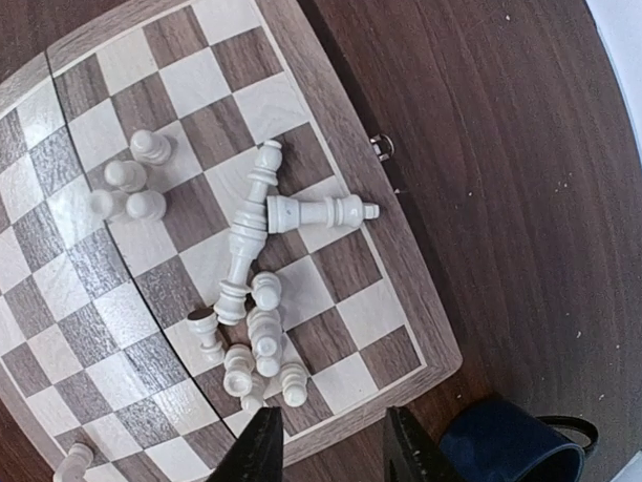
distance camera to the spot at pixel (351,253) ... 18.5cm.
farther of the spot at pixel (635,274) and the spot at pixel (141,436) ... The spot at pixel (635,274).
camera-to-spot at pixel (226,411) distance ... 17.9cm.
the spot at pixel (274,33) depth (from camera) ... 16.7cm.
the spot at pixel (520,74) observed depth ... 22.3cm.
depth to the spot at pixel (151,150) ... 14.2cm.
